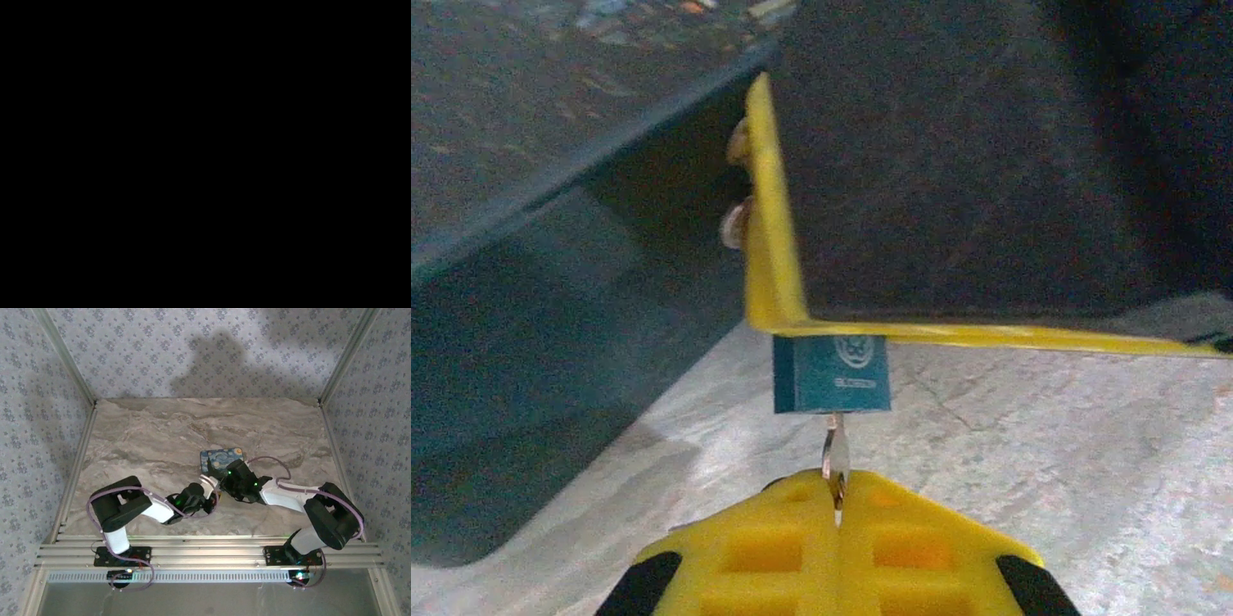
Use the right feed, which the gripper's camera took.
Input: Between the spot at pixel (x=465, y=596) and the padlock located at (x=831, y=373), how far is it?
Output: 8.4 centimeters.
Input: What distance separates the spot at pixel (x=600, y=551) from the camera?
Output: 10.0 centimeters.
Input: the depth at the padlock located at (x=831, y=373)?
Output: 7.5 centimeters.
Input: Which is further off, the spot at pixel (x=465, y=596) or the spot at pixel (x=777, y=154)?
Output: The spot at pixel (x=465, y=596).
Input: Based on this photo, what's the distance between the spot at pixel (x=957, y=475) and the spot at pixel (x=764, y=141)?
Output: 9.1 centimeters.
